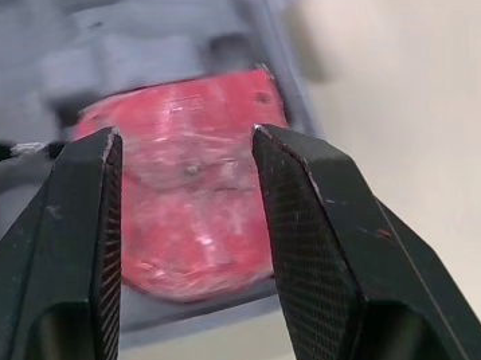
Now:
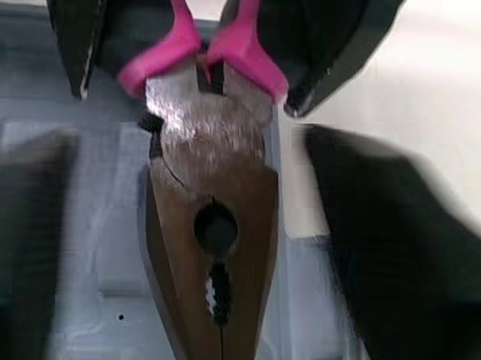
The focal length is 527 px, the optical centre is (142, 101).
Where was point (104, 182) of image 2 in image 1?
out of view
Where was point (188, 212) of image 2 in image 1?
moved
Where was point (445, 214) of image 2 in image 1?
on the gripper
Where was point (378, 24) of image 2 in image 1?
out of view
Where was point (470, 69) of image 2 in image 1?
out of view
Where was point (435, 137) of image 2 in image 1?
out of view
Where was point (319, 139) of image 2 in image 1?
on the gripper
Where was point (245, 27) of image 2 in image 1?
out of view
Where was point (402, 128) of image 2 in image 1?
out of view
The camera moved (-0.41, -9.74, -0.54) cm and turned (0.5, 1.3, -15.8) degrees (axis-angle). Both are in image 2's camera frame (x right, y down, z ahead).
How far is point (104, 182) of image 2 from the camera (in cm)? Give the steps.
In image 1: out of view, so can't triangulate
Depth ≈ 18.4 cm
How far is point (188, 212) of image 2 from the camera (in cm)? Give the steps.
In image 1: it moved, so can't triangulate
Depth ≈ 9.6 cm
